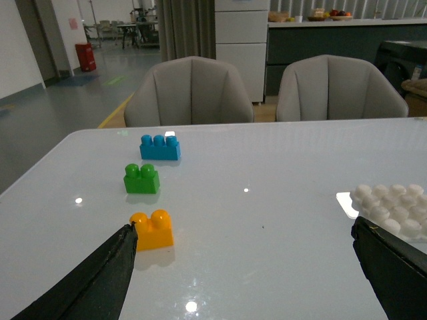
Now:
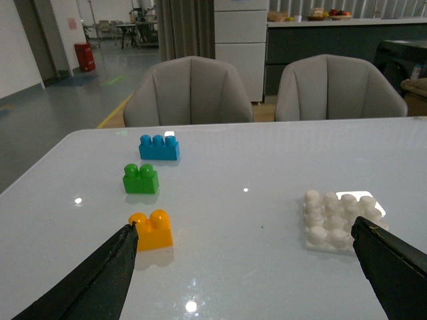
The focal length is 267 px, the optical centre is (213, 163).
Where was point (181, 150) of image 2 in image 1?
[181, 150]
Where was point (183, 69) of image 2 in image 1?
[183, 69]
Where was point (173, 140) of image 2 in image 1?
[173, 140]
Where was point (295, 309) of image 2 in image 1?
[296, 309]
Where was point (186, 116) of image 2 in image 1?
[187, 116]
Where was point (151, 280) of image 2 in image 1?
[151, 280]
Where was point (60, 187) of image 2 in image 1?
[61, 186]
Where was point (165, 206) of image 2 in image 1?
[166, 206]
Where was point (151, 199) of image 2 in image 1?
[152, 198]
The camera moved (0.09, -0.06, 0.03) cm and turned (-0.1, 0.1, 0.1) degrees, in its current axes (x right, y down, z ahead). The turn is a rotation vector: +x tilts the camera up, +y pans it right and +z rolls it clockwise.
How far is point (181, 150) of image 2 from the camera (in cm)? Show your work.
Same point in image 1: (181, 150)
Lens distortion: small
With the camera's turn undone = (181, 150) rotated by (0.1, -0.1, -0.1) degrees = (181, 150)
Parallax in x = 181 - 181 = 0 px, too small to triangulate
Depth by eye: about 73.5 cm
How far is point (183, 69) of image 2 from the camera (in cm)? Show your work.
Same point in image 1: (183, 69)
Lens distortion: small
With the camera's turn undone = (183, 69) rotated by (0.1, -0.1, -0.1) degrees = (182, 69)
Parallax in x = 182 - 183 = -1 px, too small to triangulate
Depth by eye: about 105.0 cm
